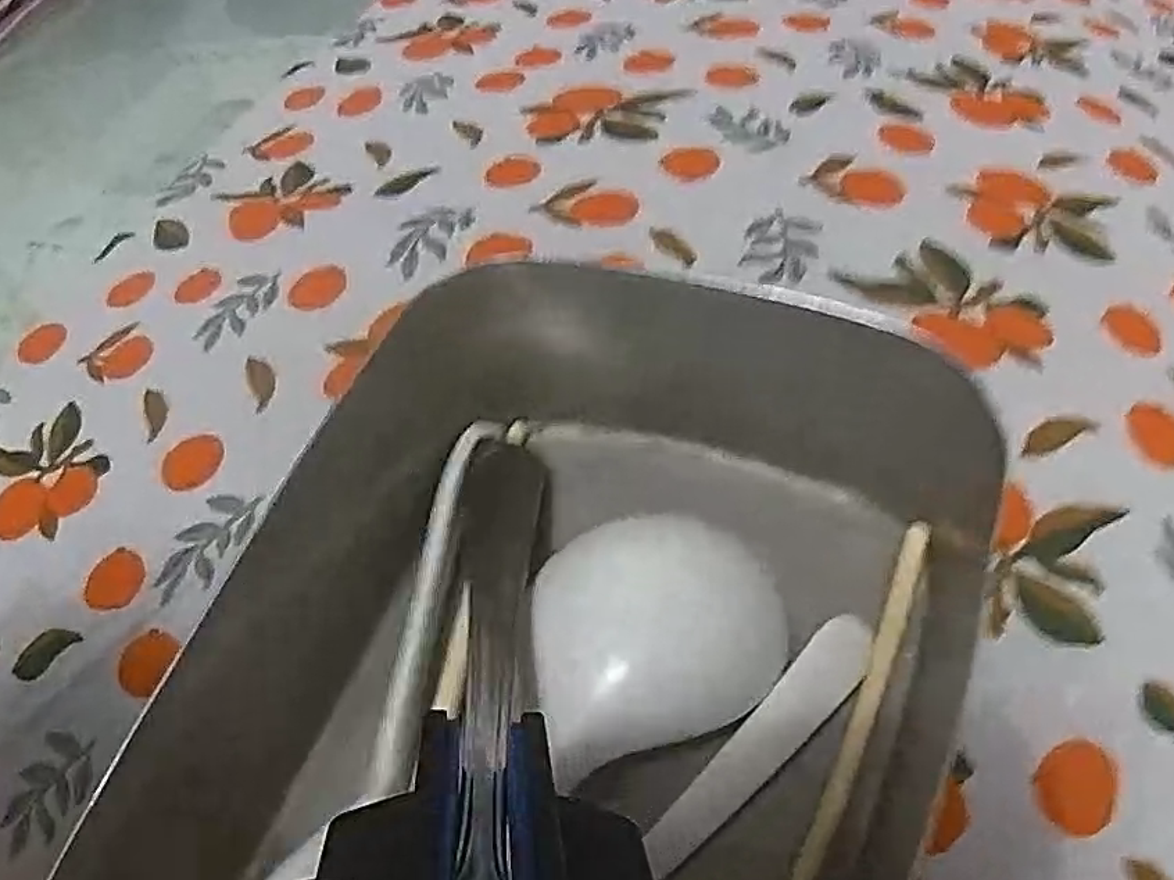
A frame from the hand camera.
**how wide is the spoon at pixel (659, 625), more than 3.9 cm?**
Yes.

**Which object has the greater depth, the cloth at pixel (1044, 124) or the spoon at pixel (659, 625)?**
cloth

